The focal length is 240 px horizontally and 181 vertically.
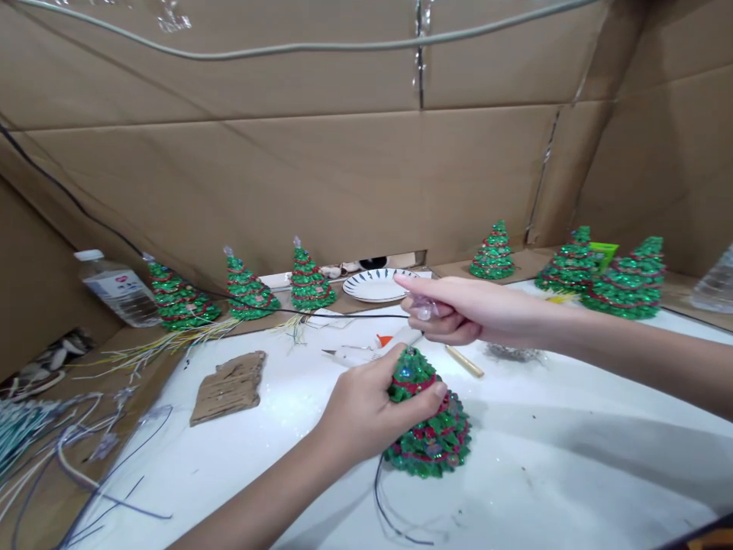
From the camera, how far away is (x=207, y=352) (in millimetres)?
433

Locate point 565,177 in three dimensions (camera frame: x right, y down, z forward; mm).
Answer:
(506, -326, 591)

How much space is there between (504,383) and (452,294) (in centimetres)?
24.2

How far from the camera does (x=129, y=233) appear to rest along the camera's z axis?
50.8 centimetres

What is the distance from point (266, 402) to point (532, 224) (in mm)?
792

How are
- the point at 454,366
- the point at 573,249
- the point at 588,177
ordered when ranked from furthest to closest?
the point at 588,177, the point at 573,249, the point at 454,366

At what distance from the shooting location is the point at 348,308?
510 millimetres

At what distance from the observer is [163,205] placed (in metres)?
0.49

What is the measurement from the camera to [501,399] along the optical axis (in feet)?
0.89

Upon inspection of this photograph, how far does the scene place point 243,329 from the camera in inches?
18.85

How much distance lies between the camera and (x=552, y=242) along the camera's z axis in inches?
27.71

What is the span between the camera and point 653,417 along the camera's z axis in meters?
0.22

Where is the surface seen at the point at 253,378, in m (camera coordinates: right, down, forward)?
(-0.161, 0.200, 0.351)

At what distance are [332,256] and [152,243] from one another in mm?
368

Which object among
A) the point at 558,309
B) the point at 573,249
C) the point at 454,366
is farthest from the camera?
the point at 573,249

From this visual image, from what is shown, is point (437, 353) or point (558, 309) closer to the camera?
point (558, 309)

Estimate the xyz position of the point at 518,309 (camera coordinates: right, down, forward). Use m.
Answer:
(0.097, 0.029, 0.146)

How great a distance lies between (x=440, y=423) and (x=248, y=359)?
32.4 cm

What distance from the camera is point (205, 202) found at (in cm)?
49.6

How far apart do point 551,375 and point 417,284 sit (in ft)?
0.94

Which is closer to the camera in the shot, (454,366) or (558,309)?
(558,309)

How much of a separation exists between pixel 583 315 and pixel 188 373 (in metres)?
0.52
